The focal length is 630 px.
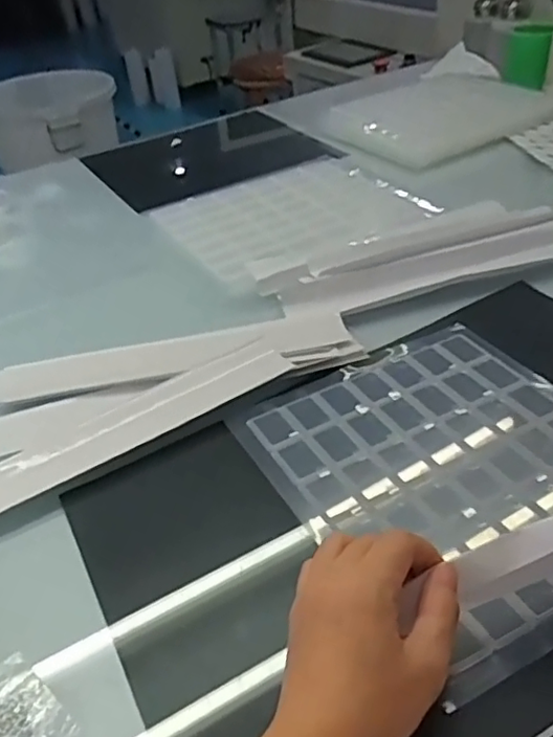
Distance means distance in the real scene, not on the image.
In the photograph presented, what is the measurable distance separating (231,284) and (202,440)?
0.711 feet

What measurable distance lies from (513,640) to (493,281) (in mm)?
417

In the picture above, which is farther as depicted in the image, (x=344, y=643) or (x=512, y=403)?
(x=512, y=403)

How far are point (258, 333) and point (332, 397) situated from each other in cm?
10.0

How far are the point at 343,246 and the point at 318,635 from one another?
49.9cm

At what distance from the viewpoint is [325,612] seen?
0.28m

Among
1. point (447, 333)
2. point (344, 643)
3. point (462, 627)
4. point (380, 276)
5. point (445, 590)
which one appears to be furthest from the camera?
point (380, 276)

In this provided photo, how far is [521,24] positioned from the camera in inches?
49.18

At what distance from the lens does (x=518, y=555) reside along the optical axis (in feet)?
1.09

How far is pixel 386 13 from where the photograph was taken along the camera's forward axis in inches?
72.53

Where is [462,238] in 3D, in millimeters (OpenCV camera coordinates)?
(199, -133, 708)

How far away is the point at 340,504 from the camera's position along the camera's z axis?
1.498 feet

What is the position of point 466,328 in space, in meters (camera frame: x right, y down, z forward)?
(0.176, -0.033, 0.598)

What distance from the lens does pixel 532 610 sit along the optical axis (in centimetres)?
35.1

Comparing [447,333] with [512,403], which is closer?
[512,403]

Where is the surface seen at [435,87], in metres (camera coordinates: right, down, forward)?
(0.276, -0.473, 1.193)

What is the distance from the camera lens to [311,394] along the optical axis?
1.754ft

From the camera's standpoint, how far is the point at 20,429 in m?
0.52

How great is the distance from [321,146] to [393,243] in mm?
477

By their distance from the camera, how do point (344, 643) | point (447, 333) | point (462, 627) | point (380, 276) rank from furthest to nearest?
point (380, 276) → point (447, 333) → point (462, 627) → point (344, 643)

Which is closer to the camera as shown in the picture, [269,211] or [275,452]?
[275,452]

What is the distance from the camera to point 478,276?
0.67m

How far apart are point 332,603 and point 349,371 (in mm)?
293
